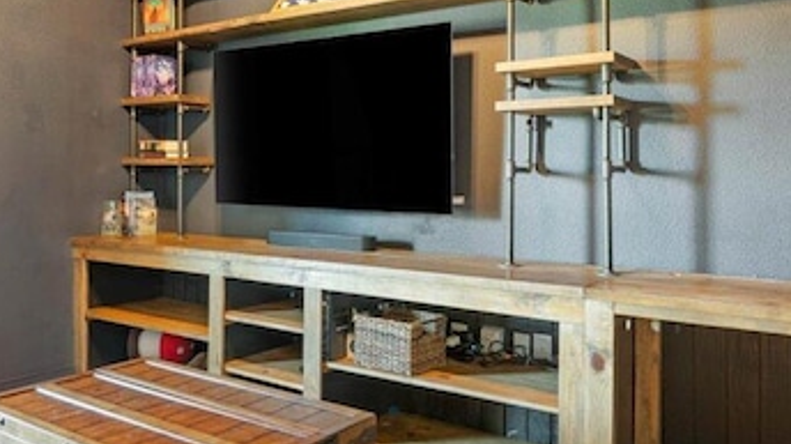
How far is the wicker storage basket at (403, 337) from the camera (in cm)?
254.9
